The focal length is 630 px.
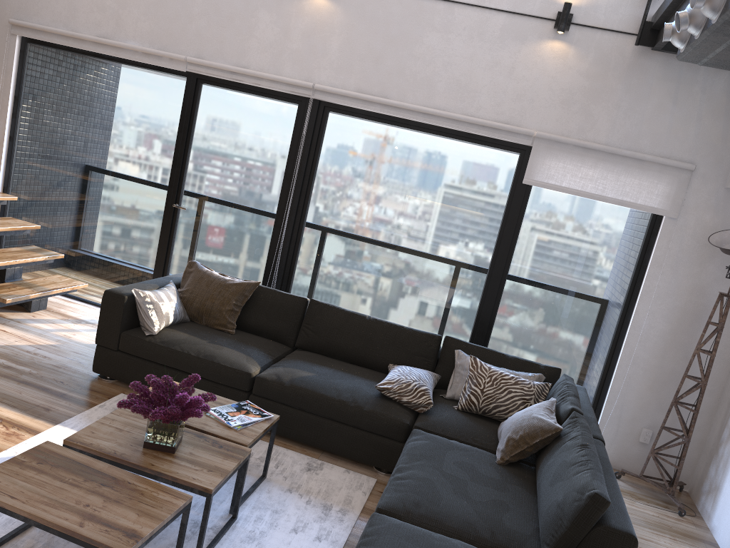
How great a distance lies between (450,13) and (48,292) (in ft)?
11.9

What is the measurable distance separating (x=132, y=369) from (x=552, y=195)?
9.94 feet

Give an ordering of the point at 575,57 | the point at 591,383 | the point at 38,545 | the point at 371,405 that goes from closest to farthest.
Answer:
the point at 38,545, the point at 371,405, the point at 575,57, the point at 591,383

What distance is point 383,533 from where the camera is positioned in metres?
2.39

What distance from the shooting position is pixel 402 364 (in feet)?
13.7

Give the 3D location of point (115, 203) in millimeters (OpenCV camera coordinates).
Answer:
(-2060, -667, 5225)

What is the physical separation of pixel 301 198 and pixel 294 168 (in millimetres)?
225

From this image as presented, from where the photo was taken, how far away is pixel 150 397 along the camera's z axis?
103 inches

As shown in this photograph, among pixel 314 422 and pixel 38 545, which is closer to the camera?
pixel 38 545

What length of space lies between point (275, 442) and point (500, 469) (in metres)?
1.31

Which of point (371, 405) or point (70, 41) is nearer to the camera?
point (371, 405)

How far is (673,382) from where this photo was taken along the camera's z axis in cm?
433

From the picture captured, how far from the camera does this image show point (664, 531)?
3730 millimetres

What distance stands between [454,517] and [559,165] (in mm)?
2636

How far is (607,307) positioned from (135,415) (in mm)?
3197

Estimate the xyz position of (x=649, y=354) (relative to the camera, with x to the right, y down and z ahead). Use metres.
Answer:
(1.95, 0.48, 4.34)

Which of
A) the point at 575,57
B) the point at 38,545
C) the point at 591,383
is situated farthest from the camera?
the point at 591,383

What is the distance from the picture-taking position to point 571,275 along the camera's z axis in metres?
4.47

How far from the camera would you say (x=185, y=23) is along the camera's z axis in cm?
481

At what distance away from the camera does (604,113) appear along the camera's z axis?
4.21m

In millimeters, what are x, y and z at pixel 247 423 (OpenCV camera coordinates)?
(-563, 666, 3017)

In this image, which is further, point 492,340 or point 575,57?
point 492,340

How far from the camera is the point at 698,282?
421cm
